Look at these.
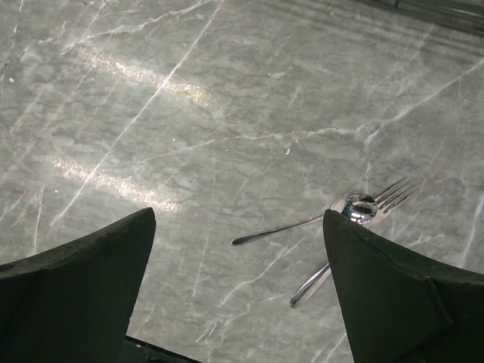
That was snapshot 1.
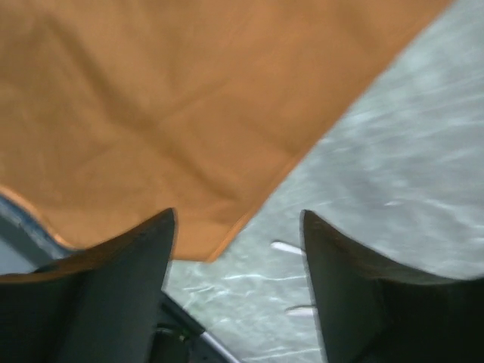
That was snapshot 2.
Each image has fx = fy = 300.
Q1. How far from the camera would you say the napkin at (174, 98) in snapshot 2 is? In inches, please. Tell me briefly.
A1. Estimated at 10.2 inches.

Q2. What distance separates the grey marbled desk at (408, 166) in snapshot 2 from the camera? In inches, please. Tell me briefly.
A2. Close to 10.0 inches.

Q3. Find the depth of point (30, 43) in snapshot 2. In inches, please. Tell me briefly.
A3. Looks like 10.1 inches.

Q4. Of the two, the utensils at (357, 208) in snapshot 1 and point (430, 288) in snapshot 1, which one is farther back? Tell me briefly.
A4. The utensils at (357, 208) in snapshot 1 lies farther out.

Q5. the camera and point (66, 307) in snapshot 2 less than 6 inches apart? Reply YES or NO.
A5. YES

